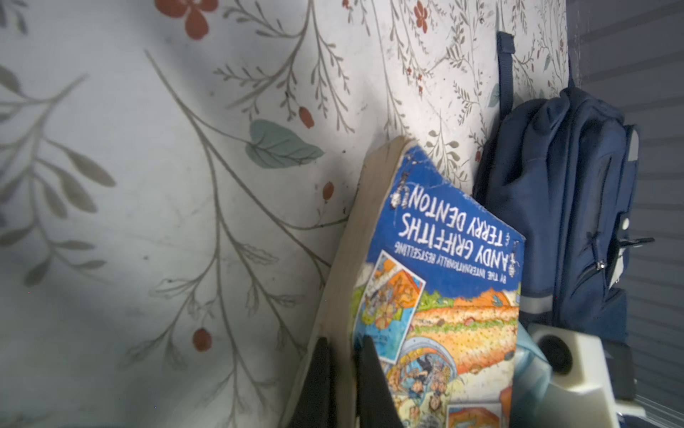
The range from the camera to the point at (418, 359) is 102 mm.
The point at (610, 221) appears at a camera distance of 241 mm.
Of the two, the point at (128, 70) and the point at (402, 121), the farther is the point at (402, 121).
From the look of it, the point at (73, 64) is 61 mm from the camera.
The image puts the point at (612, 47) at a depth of 347 mm.
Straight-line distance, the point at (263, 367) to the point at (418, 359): 64 mm.
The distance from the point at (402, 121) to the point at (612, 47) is 449 mm.
